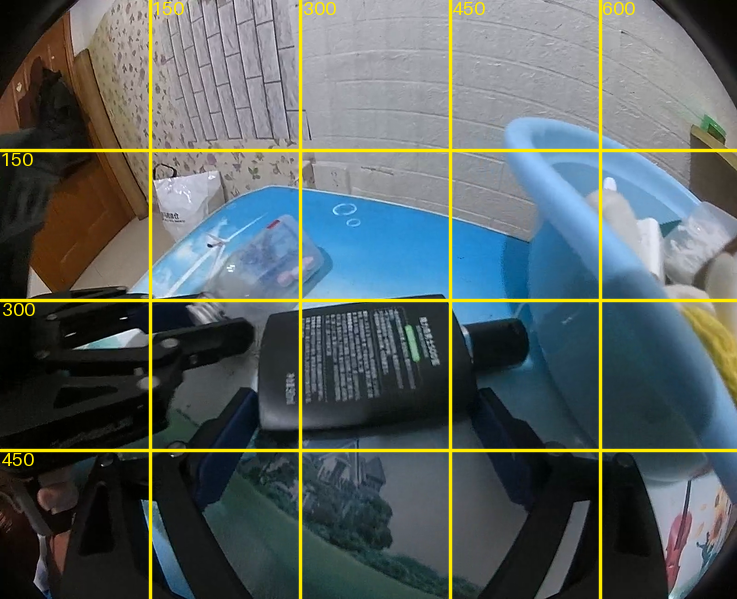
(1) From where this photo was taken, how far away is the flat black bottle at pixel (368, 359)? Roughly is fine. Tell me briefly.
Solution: Maybe 4 inches.
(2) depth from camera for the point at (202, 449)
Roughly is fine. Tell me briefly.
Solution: Depth: 3 inches.
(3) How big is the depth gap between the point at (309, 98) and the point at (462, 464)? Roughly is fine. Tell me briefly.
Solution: 18 inches farther.
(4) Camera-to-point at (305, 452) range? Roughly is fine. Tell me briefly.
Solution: Looks like 4 inches.
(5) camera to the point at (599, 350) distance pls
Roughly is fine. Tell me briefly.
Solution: It's about 3 inches away.
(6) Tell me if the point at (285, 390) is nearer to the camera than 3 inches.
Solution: no
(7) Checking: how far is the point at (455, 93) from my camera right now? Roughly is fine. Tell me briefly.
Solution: Its depth is about 16 inches.
